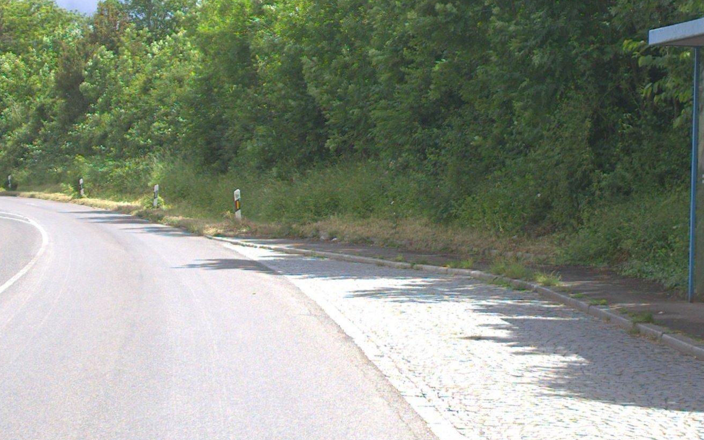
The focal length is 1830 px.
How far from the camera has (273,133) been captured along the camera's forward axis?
5522cm

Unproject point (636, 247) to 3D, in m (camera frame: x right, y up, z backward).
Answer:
(4.02, -0.38, -26.04)

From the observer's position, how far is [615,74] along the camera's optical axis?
29.2 m

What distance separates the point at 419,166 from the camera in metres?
40.2

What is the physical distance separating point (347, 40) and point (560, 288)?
79.2 ft

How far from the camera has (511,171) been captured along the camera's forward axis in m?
34.7

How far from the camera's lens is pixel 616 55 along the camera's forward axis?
2843 centimetres

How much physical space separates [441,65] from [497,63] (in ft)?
20.4

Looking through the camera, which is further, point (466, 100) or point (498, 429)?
point (466, 100)

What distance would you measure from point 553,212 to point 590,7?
407 cm

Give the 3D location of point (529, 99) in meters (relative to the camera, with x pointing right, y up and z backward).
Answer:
(3.02, 2.03, -31.12)

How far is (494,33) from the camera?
30.4 m

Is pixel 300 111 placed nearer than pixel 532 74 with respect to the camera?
No

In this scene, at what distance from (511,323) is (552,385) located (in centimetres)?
507

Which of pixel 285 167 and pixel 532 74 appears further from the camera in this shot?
pixel 285 167

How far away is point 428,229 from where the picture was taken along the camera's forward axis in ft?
116

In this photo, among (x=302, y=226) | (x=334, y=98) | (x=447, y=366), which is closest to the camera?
(x=447, y=366)

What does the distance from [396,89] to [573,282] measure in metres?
19.0

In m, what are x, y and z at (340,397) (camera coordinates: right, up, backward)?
(-0.07, -1.18, -12.22)

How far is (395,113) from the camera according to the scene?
1548 inches

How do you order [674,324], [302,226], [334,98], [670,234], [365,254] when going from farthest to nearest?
[334,98] → [302,226] → [365,254] → [670,234] → [674,324]

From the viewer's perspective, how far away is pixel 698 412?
1189 cm

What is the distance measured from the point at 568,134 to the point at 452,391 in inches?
627
